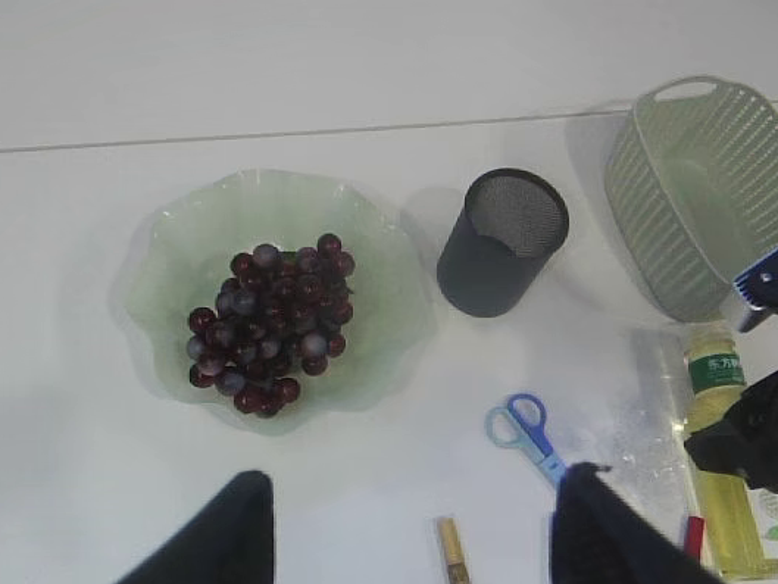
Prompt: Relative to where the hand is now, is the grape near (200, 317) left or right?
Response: left

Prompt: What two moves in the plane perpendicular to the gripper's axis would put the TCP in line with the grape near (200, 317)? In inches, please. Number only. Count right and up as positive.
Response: (-5.5, -3.8)

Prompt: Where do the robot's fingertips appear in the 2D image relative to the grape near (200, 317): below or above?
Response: below

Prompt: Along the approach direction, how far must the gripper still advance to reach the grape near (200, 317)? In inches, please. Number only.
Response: 14.0

